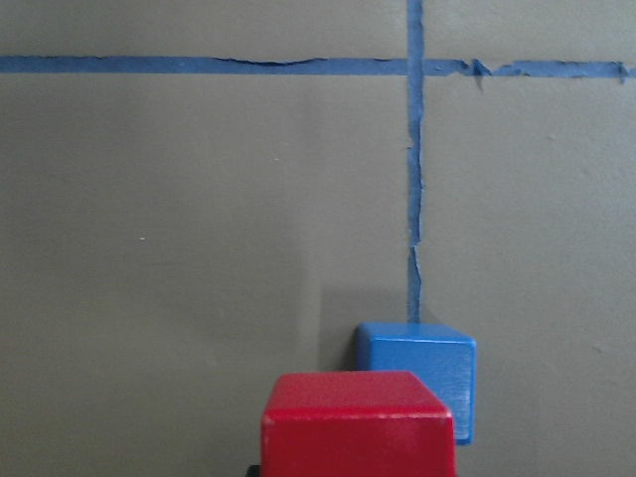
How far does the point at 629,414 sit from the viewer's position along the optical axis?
269mm

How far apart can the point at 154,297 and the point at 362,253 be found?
0.120 m

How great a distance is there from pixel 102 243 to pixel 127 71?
0.100m

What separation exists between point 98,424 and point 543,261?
27.0cm

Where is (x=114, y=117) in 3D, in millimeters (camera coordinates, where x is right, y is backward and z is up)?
(-116, -263, 70)

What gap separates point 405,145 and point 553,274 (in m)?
0.114

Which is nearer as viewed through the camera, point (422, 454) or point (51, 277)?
point (422, 454)

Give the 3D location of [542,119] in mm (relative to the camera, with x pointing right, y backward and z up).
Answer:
(132, -272, 72)

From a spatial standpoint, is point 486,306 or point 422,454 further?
point 486,306

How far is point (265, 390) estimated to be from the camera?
0.261 meters

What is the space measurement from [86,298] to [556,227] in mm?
273

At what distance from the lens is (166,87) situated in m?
0.265

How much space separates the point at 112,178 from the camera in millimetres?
262

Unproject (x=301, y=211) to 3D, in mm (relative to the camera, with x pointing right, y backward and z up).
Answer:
(-10, -266, 17)

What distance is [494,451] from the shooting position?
265 millimetres

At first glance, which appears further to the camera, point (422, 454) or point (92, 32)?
point (92, 32)

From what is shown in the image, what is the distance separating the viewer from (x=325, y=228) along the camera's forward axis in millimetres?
266

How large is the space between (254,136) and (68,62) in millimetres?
114

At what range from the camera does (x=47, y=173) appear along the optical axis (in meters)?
0.261

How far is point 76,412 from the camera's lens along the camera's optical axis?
0.843 ft

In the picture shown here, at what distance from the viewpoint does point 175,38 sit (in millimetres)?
266
